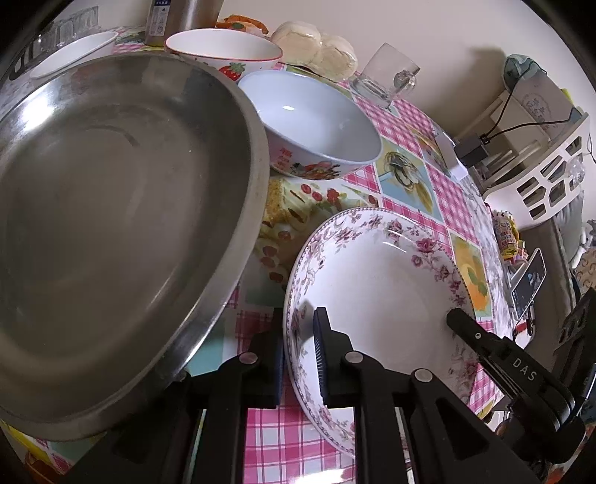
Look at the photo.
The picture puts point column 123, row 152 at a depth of 9.6 cm.
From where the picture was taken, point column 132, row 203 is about 9.2 cm away.
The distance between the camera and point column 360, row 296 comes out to 15.3 cm.
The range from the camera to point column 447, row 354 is 15.4 cm.
